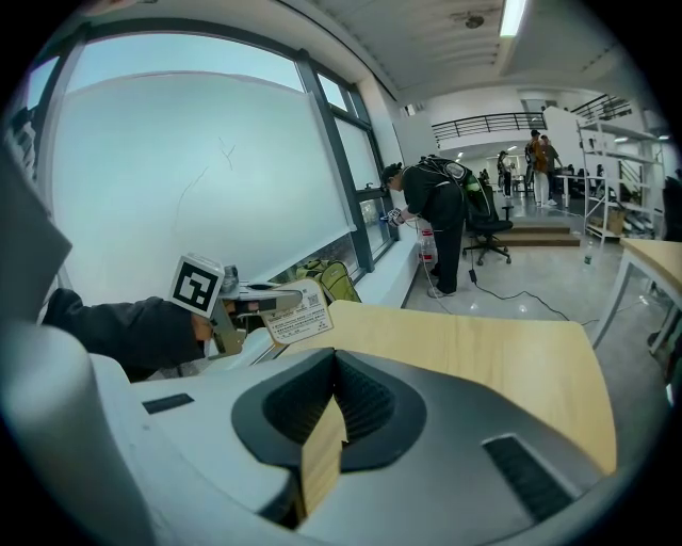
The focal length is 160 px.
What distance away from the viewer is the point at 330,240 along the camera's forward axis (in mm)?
1115

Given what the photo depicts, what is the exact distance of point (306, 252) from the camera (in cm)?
95.4

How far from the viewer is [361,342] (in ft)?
1.070

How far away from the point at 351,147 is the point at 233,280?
1.646 metres

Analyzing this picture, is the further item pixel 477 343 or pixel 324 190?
pixel 324 190

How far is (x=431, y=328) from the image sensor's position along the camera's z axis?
0.294m

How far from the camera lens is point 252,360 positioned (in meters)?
0.702

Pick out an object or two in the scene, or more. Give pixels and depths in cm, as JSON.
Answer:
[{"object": "card stand", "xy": [297, 312], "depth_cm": 27.3}]

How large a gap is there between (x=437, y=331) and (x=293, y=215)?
0.872 meters

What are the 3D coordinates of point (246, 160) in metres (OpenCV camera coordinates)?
(-0.445, -0.556, 0.636)

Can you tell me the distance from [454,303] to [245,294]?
157.8 cm

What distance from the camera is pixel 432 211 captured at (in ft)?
3.687

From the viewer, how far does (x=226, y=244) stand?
606 millimetres

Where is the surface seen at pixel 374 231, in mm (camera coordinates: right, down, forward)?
(416, -457, 1729)

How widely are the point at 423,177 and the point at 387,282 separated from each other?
0.856m

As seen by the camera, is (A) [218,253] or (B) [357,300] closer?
(A) [218,253]

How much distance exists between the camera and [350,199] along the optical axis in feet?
3.970

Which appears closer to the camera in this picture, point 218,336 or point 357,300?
point 218,336
